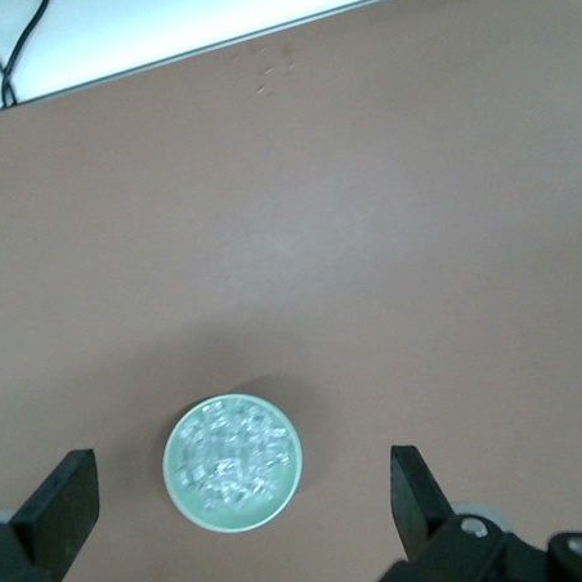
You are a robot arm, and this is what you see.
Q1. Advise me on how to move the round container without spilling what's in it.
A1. Keep it level and move slowly.

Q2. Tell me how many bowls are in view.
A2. One bowl.

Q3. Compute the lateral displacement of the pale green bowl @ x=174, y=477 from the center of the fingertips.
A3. left by 8.9cm

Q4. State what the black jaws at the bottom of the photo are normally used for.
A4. They are used to grasp and hold objects.

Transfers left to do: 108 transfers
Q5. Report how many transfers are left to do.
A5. There are 108 transfers left to do.

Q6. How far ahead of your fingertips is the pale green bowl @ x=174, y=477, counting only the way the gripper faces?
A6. 31.3cm

